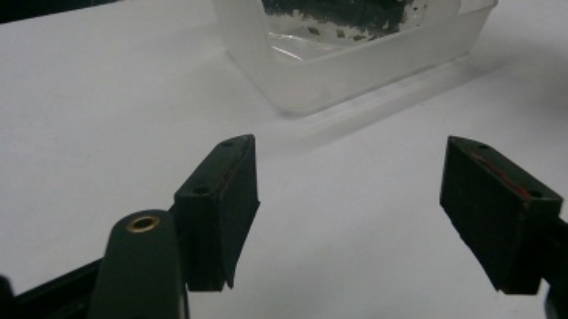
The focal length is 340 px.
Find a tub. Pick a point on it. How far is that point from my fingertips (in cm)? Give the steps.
Where the fingertips would meet: pixel (346, 163), depth: about 11.4 cm
Tub: pixel (338, 72), depth: about 23.7 cm
Ahead = object depth - fingertip depth = 23.7 - 11.4 = 12.3 cm
Right of the fingertips: about 0.5 cm
Down from the fingertips: about -5.6 cm
Distance = sqrt(ahead^2 + right^2 + down^2) = sqrt(12.3^2 + 0.5^2 + (-5.6)^2) = 13.5 cm
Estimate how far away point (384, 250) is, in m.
0.182
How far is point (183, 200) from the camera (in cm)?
7.0
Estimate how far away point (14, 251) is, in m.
0.172
